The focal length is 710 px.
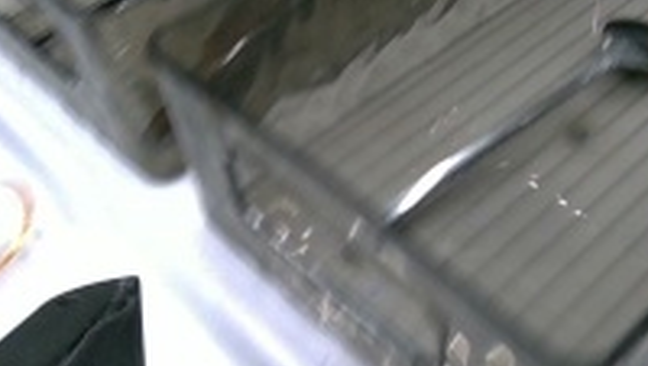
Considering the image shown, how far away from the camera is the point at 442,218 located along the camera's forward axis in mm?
252

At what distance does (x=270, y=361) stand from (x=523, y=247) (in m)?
0.10

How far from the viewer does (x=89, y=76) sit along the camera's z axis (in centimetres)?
25.0

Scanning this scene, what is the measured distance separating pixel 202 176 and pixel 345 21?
8.3cm

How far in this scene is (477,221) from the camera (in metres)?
0.25

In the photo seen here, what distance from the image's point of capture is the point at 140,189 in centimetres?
27.3

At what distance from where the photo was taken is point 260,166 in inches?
7.37

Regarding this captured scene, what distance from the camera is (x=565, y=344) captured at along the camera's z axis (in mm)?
214

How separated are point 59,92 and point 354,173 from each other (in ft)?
0.41

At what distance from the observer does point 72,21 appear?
0.739 feet

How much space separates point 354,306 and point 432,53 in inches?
6.24

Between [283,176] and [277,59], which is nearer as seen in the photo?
[283,176]

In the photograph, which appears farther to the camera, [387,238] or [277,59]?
[277,59]

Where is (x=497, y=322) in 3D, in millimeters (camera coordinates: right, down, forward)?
(35, 28, 138)

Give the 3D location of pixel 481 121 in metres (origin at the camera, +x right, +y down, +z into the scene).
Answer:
(0.063, -0.024, 0.284)

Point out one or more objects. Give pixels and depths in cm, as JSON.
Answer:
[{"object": "metal spoon", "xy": [520, 118], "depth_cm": 28.5}]

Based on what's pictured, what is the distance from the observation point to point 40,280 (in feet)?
0.81

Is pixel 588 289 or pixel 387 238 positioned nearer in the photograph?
pixel 387 238
